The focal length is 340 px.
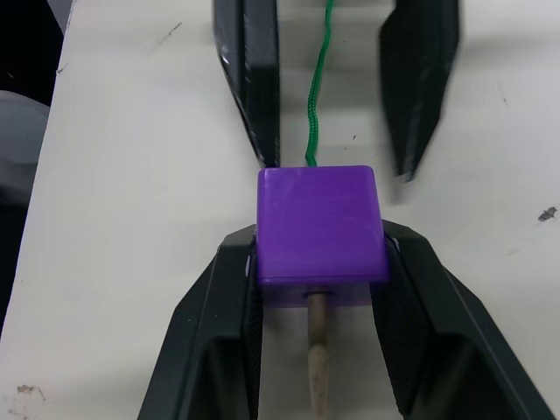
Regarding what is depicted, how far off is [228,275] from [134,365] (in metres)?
0.042

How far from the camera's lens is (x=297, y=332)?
84 millimetres

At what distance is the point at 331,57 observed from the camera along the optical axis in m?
0.121

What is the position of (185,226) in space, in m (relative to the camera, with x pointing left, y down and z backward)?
(0.028, 0.005, -0.101)

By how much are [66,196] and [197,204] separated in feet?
0.136

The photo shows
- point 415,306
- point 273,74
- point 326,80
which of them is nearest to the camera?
point 415,306

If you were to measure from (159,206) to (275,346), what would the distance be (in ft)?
0.176

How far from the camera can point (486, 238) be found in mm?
98

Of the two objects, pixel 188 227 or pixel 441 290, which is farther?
pixel 188 227

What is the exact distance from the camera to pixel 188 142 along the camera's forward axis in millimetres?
112

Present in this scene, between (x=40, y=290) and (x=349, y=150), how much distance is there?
0.324 feet

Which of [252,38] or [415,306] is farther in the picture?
[252,38]

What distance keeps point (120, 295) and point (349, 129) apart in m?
0.085

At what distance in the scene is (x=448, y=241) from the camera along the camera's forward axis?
0.096 m

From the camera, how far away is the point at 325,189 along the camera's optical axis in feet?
0.260

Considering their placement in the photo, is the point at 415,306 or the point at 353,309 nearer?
the point at 415,306

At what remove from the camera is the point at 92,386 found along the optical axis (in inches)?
3.35

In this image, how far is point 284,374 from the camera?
78 mm

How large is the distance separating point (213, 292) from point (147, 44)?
0.110m

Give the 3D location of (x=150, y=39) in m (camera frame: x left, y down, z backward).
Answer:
(0.050, -0.065, -0.132)

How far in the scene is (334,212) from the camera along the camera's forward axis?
76 mm

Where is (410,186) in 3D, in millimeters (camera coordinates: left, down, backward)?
(-39, -6, -103)

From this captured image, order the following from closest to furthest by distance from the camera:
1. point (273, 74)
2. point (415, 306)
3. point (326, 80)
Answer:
1. point (415, 306)
2. point (273, 74)
3. point (326, 80)
